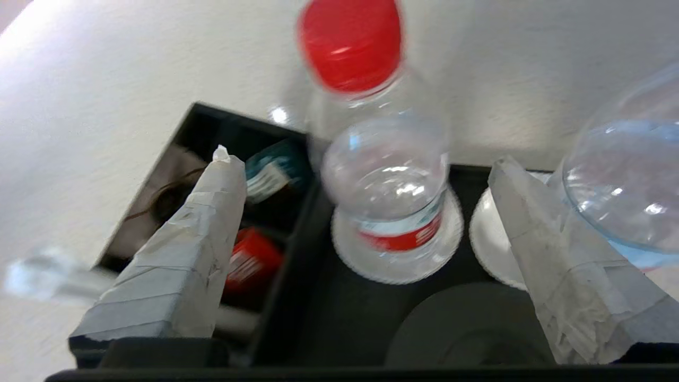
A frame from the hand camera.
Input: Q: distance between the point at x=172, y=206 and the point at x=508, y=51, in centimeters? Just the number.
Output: 33.3
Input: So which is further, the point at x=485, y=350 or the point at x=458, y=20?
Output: point at x=458, y=20
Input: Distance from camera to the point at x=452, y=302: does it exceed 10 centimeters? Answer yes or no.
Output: Yes
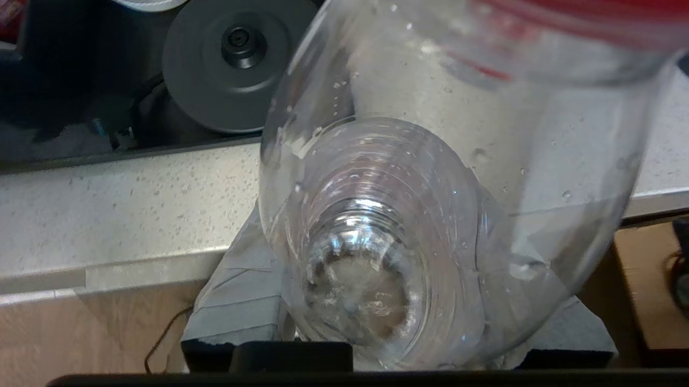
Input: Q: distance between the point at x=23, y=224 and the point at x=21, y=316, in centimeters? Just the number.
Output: 122.5
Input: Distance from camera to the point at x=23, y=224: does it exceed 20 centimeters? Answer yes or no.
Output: Yes
